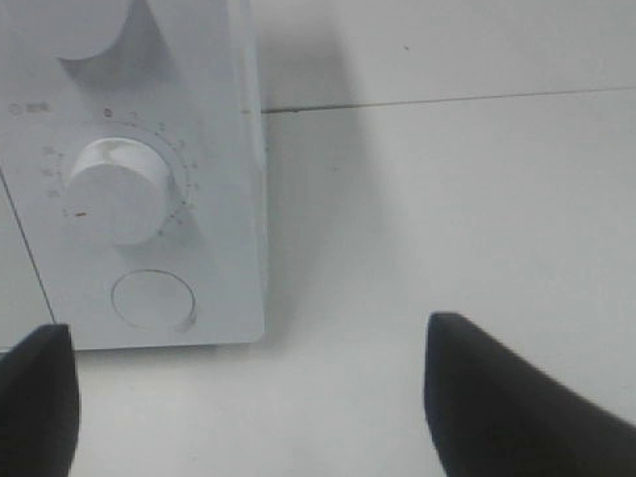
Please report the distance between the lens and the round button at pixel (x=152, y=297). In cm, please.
around 28.1 cm
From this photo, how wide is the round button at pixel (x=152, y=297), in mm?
around 36 mm
